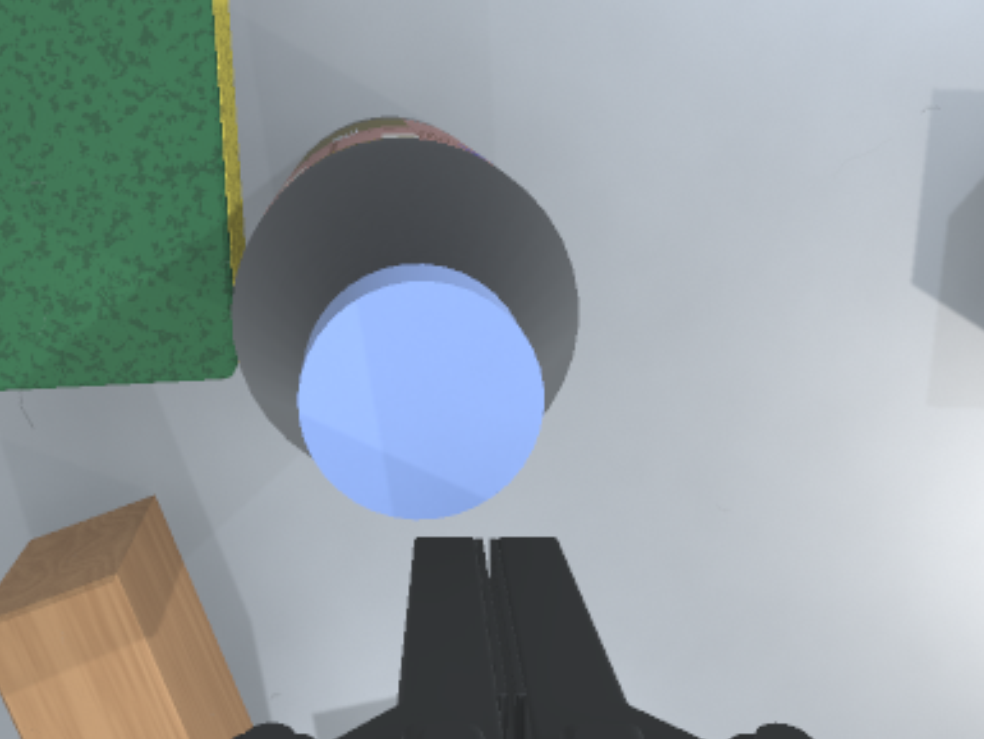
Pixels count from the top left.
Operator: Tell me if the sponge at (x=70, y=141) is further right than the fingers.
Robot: No
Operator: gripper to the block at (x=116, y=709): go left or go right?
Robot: Left
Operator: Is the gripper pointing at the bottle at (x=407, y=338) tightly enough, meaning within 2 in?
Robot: Yes
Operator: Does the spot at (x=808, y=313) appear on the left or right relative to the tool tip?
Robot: Right
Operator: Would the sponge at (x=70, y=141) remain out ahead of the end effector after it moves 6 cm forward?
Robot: Yes
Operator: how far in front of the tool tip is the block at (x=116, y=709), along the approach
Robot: 109 mm
